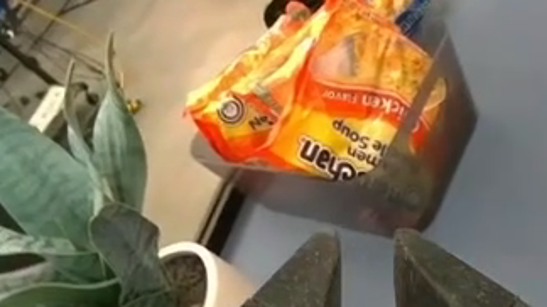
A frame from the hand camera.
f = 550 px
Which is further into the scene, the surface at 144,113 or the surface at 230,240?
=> the surface at 144,113
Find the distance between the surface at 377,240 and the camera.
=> approximately 38.1cm
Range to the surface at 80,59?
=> approximately 381.6cm
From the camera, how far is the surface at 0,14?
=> approximately 332.5cm
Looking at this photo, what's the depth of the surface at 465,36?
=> approximately 45.5cm
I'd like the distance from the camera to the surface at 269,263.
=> approximately 43.3cm
